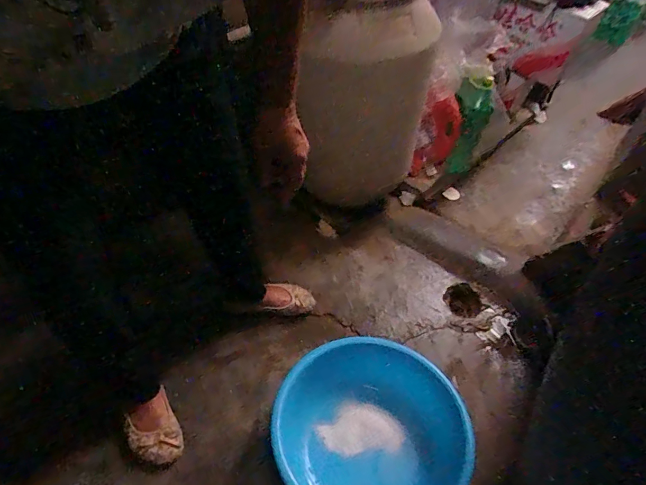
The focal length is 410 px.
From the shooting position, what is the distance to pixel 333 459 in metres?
0.820

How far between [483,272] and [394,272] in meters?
0.270

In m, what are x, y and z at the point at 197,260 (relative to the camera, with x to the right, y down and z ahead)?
(-0.306, 0.046, 1.008)

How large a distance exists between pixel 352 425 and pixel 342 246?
0.514 meters

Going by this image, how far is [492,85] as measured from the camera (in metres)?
1.261

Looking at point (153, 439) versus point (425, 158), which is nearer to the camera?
point (153, 439)

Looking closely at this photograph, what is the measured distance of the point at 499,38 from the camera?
4.337 ft

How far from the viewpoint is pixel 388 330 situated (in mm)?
1053

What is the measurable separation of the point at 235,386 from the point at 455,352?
1.813ft

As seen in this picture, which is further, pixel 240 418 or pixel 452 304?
pixel 452 304

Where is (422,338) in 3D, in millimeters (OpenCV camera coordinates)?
(261, 251, 1055)

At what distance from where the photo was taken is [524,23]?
4.690 feet

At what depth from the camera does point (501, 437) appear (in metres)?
0.926

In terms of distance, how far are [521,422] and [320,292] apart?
0.572 m

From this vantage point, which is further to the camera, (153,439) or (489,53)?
(489,53)

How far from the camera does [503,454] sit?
0.910 metres

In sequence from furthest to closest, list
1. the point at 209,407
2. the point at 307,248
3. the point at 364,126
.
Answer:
the point at 307,248
the point at 364,126
the point at 209,407

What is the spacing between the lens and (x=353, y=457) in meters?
0.828

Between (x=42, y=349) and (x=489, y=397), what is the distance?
38.04 inches

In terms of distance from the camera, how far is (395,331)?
1062mm

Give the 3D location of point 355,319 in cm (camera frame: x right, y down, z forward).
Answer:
(8.8, 20.4, 107.5)

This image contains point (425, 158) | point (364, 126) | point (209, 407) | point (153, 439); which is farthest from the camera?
point (425, 158)

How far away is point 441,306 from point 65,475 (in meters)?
0.901
